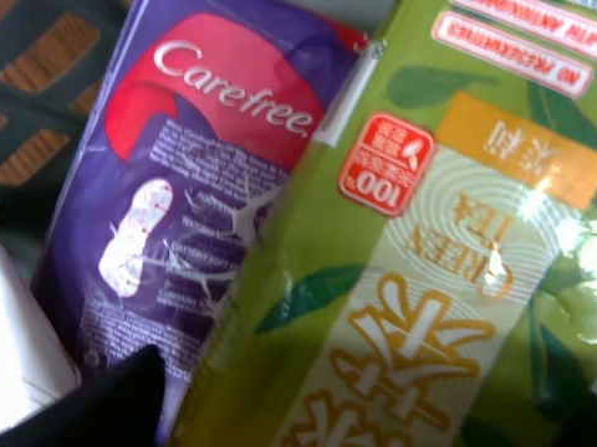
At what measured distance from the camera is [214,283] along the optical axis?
100 millimetres

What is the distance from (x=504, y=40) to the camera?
0.059 meters

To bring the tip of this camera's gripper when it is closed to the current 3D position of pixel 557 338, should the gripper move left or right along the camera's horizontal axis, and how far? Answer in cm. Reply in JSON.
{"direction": "right", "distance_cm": 3.3}

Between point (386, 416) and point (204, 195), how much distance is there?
0.063 meters

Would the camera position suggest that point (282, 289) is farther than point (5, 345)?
No

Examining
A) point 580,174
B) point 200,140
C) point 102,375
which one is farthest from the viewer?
point 200,140

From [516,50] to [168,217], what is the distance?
0.264ft

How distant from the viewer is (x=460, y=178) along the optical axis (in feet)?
0.195

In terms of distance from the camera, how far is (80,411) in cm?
6.7

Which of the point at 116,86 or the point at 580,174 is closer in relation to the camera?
the point at 580,174

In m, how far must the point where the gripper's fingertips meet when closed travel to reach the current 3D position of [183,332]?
0.036

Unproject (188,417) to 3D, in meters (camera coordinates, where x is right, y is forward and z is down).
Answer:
(-0.021, 0.079, 0.037)

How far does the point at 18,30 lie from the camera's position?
0.098m

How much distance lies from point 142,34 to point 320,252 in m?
0.076

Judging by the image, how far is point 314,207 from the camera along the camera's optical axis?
0.066 metres

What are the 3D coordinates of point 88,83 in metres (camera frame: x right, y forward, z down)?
(-0.062, 0.124, -0.042)

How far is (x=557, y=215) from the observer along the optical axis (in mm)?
57

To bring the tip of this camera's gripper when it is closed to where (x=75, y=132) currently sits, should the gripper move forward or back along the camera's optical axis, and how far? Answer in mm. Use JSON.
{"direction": "forward", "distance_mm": 42}

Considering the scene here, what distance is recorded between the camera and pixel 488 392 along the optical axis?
0.199ft

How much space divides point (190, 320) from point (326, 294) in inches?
2.00

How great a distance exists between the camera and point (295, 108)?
0.322 ft

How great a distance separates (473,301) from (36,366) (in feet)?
0.319

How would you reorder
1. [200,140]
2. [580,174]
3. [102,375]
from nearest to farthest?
1. [580,174]
2. [102,375]
3. [200,140]

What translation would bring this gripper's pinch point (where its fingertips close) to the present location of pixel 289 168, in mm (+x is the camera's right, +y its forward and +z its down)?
(-8, 2, -47)

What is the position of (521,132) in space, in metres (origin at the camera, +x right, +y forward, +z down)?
(0.034, 0.058, -0.014)

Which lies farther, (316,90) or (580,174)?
(316,90)

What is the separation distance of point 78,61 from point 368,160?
9.6 cm
